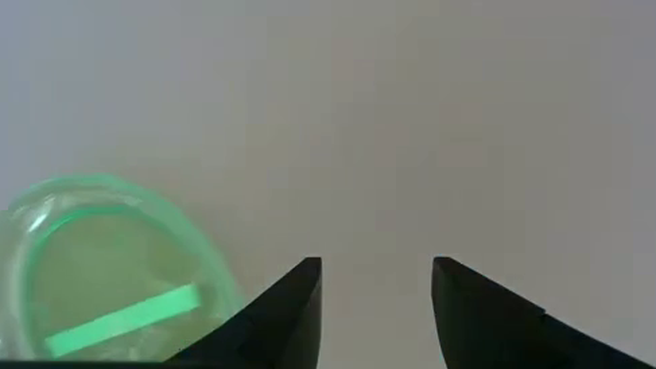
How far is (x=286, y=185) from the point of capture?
0.628 ft

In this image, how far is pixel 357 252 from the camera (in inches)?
7.43

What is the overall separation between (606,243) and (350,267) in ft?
0.335

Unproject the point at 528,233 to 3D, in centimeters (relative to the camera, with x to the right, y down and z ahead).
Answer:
(8.0, 2.0, 17.1)

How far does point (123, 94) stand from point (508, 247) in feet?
0.598

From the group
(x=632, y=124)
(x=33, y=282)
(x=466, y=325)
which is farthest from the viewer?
(x=33, y=282)

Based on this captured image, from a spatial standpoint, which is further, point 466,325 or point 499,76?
point 499,76

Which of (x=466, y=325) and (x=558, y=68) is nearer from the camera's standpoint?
(x=466, y=325)

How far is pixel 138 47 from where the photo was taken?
0.197 m

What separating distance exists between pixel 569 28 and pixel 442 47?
4.5 centimetres

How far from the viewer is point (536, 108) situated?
0.164m

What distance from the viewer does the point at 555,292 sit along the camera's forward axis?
17.2 cm

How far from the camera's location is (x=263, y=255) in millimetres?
199

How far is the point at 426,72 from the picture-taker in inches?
6.72

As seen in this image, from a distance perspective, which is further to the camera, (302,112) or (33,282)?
(33,282)

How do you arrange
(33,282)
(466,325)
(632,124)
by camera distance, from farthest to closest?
(33,282) → (632,124) → (466,325)

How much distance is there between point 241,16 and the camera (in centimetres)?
18.4

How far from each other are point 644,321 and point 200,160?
0.196 m

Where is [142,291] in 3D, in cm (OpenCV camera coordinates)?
(-9.3, 5.4, 21.7)

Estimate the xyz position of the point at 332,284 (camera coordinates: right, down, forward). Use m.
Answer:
(0.002, 0.045, 0.194)

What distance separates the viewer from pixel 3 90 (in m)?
0.217

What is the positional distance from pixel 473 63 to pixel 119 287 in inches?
7.72

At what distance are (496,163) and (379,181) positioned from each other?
0.153 ft
